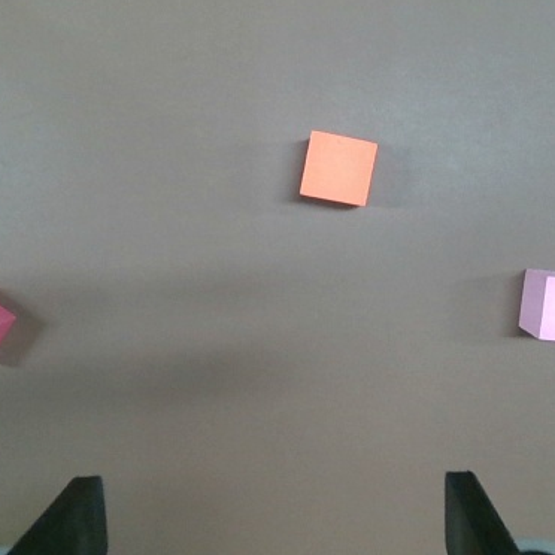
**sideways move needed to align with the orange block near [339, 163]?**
About 0.04 m to the right.

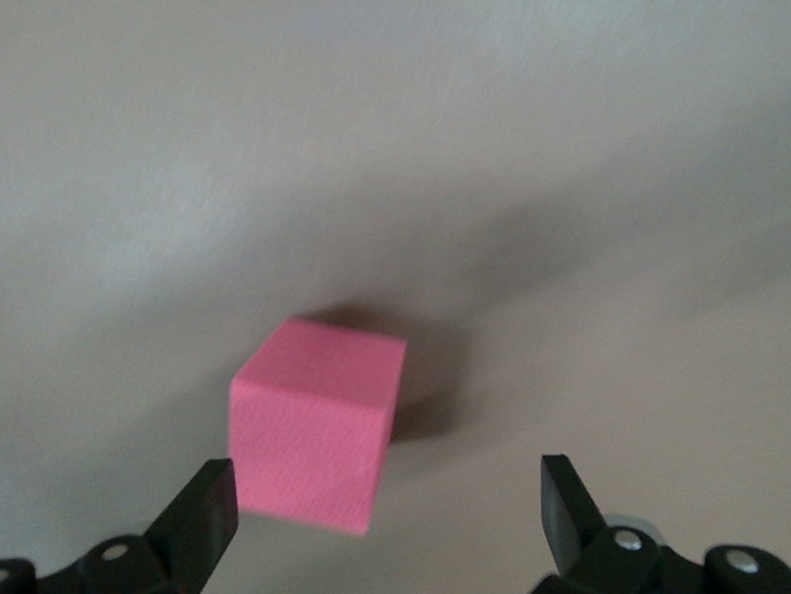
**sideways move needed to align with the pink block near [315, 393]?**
About 0.03 m to the left.

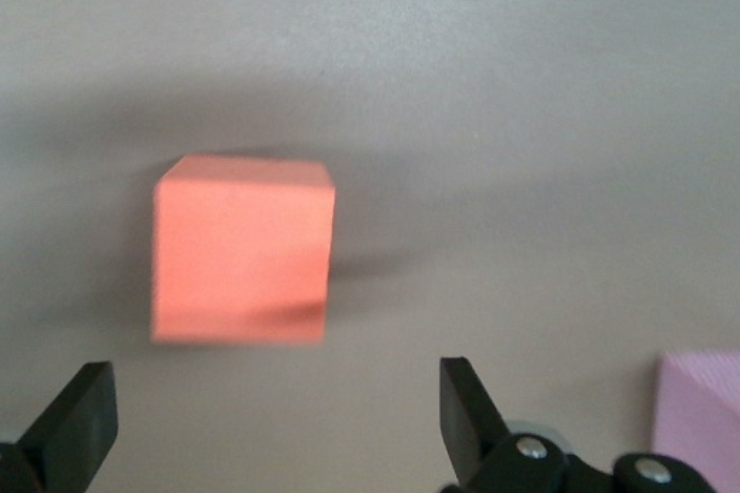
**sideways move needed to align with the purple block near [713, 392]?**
About 0.20 m to the right.

